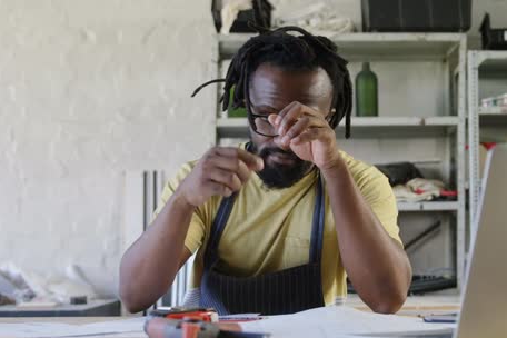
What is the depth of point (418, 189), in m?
2.71
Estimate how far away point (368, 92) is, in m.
2.87
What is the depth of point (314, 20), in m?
2.79
